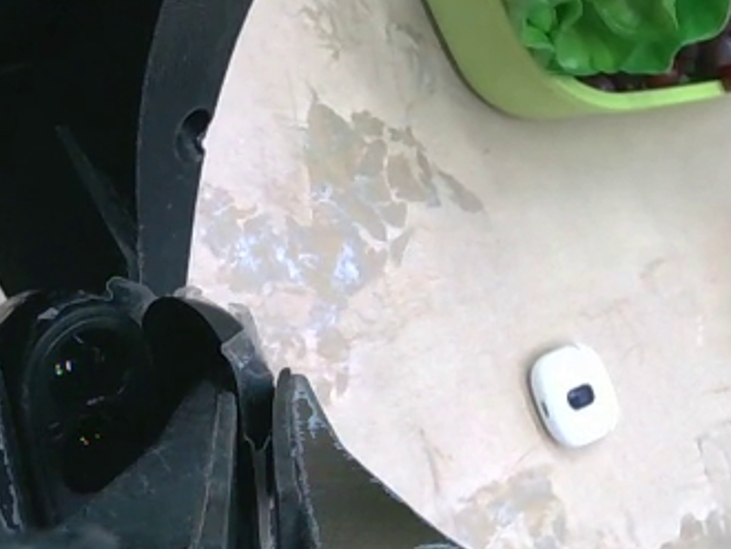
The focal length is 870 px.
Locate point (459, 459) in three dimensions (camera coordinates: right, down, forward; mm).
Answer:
(49, 98, 470)

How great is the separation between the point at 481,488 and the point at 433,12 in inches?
10.72

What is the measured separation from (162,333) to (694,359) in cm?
48.7

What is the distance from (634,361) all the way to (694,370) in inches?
1.94

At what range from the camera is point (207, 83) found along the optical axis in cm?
13.7

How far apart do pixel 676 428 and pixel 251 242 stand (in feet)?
0.952

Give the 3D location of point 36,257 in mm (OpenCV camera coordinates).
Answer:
(-62, -3, 158)

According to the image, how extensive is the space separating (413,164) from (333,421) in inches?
6.01

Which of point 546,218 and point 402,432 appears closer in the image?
point 402,432

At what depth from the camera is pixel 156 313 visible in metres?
0.144

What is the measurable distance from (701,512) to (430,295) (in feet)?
0.720

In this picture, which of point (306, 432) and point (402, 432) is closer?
point (306, 432)

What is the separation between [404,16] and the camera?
0.516 m

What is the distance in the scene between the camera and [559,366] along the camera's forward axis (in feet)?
1.614

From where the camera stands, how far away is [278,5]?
476 mm

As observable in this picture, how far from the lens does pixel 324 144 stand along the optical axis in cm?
47.2

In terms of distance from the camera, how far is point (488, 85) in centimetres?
50.4

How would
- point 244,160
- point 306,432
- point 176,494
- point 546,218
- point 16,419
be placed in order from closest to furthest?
point 176,494, point 306,432, point 16,419, point 244,160, point 546,218

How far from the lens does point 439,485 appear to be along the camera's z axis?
1.513 ft

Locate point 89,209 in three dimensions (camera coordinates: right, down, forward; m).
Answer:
(-0.046, -0.011, 0.142)

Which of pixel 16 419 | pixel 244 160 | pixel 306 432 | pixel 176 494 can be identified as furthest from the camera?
pixel 244 160

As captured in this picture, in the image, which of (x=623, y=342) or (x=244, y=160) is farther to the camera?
(x=623, y=342)

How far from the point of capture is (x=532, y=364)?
0.507 m
